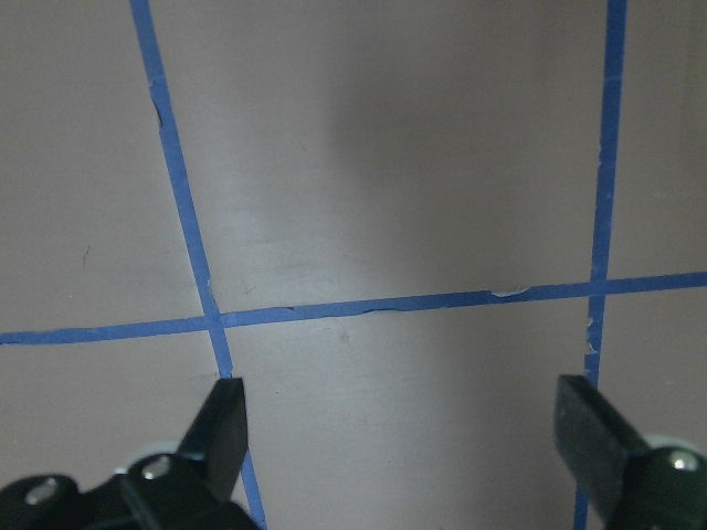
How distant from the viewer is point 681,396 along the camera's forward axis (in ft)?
1.126

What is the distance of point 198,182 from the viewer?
0.298m

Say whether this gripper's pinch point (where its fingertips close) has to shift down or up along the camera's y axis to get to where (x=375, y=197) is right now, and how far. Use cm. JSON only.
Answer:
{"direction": "up", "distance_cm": 7.7}

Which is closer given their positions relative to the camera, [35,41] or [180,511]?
[180,511]

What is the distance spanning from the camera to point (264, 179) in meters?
0.297

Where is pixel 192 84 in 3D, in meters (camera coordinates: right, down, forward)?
(-0.092, -0.097, 0.279)

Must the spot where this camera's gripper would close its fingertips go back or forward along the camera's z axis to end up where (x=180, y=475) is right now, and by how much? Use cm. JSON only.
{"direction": "back", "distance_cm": 6.2}

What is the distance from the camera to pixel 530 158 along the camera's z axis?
0.949 feet

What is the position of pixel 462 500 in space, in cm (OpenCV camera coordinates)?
(7.3, 17.4, 37.8)

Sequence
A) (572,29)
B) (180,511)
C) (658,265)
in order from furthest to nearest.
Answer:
(658,265) → (572,29) → (180,511)

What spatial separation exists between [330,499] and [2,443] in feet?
0.786

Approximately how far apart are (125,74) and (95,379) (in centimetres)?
20.0

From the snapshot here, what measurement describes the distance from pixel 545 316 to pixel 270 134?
0.200 meters

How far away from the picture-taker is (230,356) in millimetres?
339

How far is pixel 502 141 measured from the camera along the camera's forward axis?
0.286 m

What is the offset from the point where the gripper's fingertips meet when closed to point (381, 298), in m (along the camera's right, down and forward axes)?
(0.000, -0.017, 0.163)

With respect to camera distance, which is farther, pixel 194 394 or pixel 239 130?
pixel 194 394

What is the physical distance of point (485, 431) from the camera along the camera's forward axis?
0.355 m

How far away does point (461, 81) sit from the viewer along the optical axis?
275 mm

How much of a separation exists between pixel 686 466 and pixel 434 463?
0.290 m

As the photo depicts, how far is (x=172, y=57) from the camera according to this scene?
0.274 m

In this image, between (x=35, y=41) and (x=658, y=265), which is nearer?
(x=35, y=41)

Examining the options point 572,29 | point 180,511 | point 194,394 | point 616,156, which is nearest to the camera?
point 180,511

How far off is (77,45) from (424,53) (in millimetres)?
184

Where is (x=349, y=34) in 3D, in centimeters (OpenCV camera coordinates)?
(-0.7, -11.9, 26.8)

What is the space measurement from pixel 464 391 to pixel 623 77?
0.687 feet

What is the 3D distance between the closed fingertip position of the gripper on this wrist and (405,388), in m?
0.192
